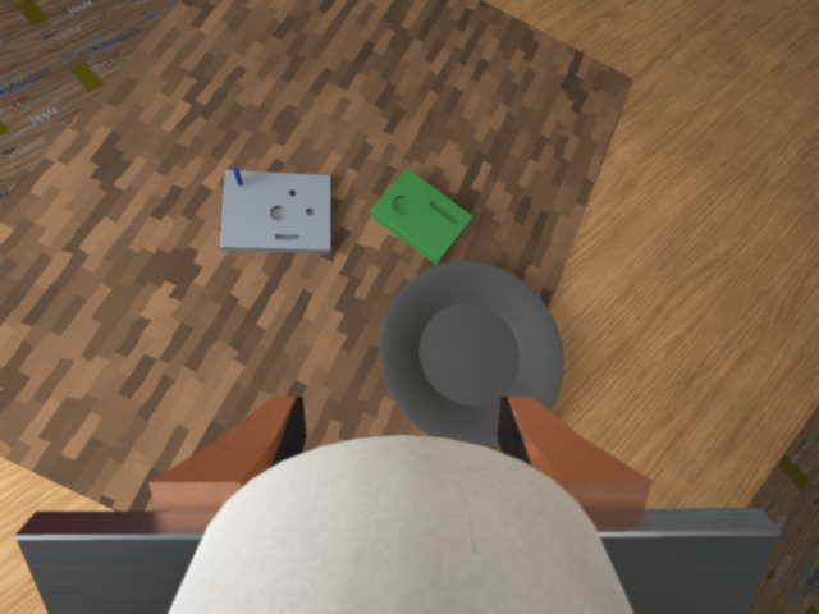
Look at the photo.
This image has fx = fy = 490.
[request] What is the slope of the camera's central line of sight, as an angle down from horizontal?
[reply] Approx. 70 deg.
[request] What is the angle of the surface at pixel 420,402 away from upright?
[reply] Approx. 75 deg.
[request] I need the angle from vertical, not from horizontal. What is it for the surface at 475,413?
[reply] Approx. 62 deg.
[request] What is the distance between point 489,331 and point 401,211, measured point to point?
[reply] Approx. 5 in.
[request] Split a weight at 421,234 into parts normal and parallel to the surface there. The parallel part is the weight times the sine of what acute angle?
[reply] Approx. 0 deg.
